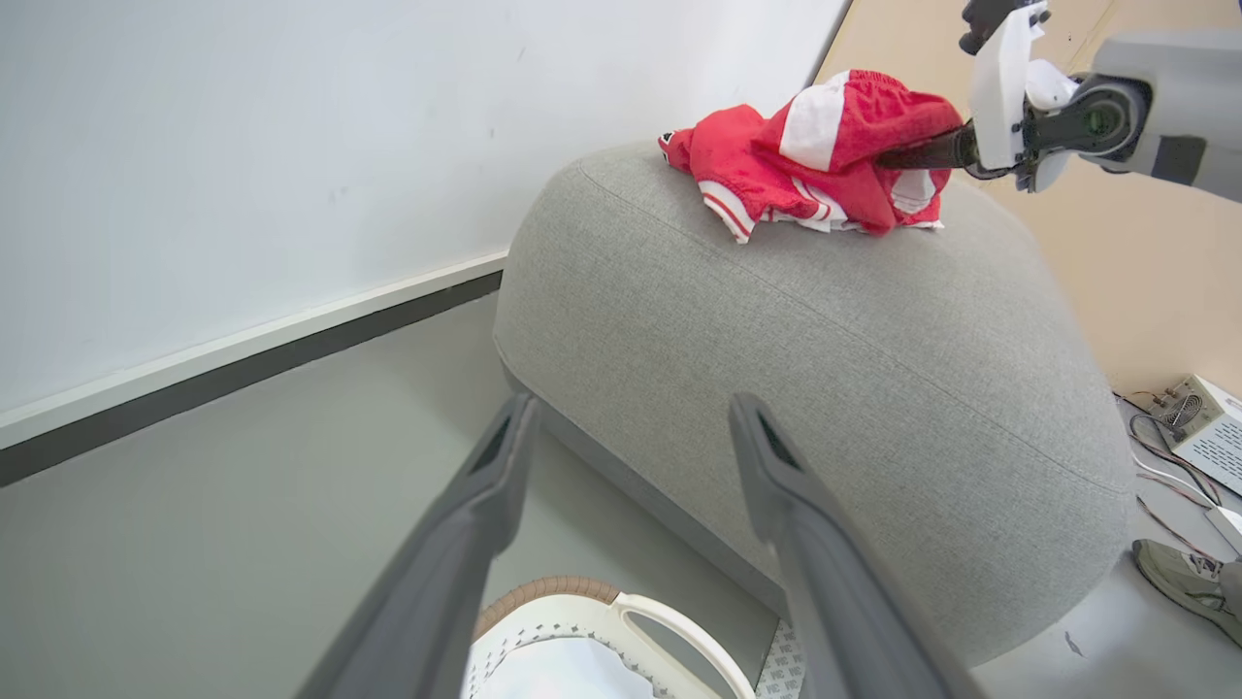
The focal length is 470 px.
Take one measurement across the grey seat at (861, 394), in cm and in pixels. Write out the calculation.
Real span ≈ 52.6 cm
Endpoints: (501, 294), (1127, 468)
Apparent span = sqrt((1127 - 501)^2 + (468 - 294)^2) = 650 px
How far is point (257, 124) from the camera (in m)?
0.387
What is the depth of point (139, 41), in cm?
29.6
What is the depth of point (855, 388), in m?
0.335
